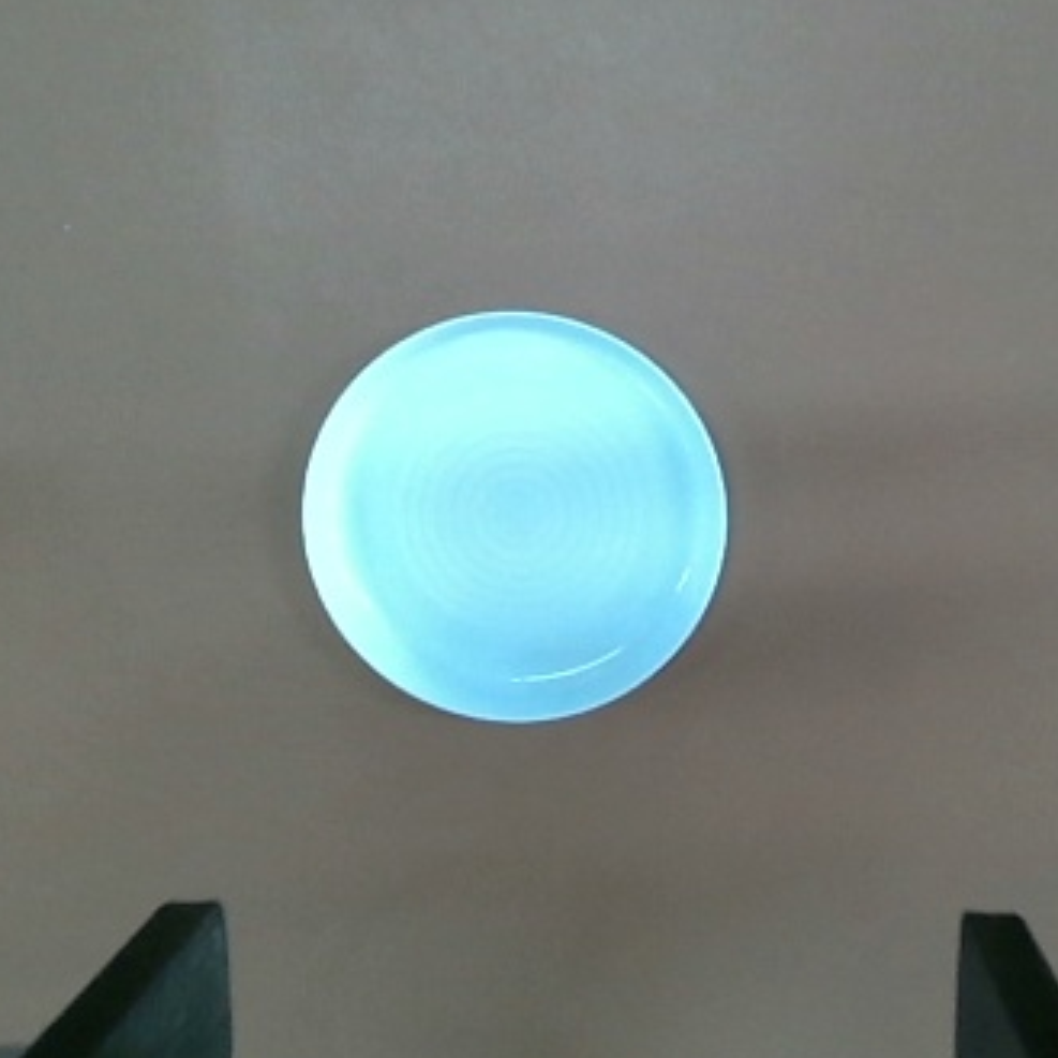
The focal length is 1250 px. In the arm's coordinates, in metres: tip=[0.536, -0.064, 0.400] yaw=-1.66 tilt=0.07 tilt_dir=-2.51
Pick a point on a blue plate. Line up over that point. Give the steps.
Blue plate: pixel (512, 512)
Spot straight below the gripper: (608, 467)
Error right in the picture ~ -0.043 m
Error up in the picture ~ -0.020 m
Picture right, in the arm's axes = (cos(yaw), sin(yaw)) = (cos(-1.66), sin(-1.66)) = (-0.089, -0.996)
Picture up, in the arm's axes = (-sin(yaw), cos(yaw)) = (0.996, -0.089)
Move = error right * picture right + error up * picture up = -0.043 * (-0.089, -0.996) + (-0.020) * (0.996, -0.089) = (-0.016, 0.045) m
Goal = tip + move = (0.536, -0.064) + (-0.016, 0.045) = (0.520, -0.019) m
Length of the move = sqrt((-0.016)**2 + 0.045**2) = 0.048 m
Lined up already (within 0.02 m)? 0.048 >= 0.02, so no
